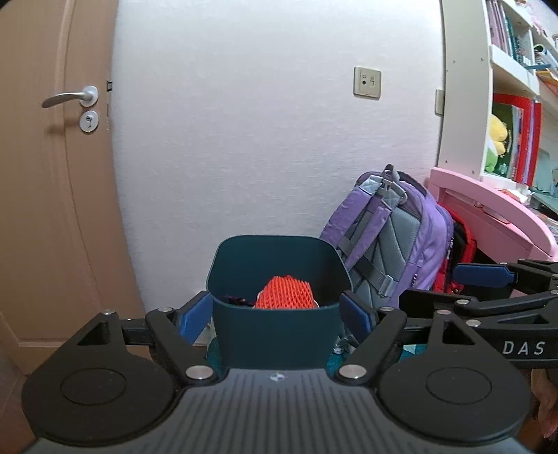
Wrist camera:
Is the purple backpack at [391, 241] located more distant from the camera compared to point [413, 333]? yes
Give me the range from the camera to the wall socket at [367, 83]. 610 mm
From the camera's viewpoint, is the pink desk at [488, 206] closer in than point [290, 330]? no
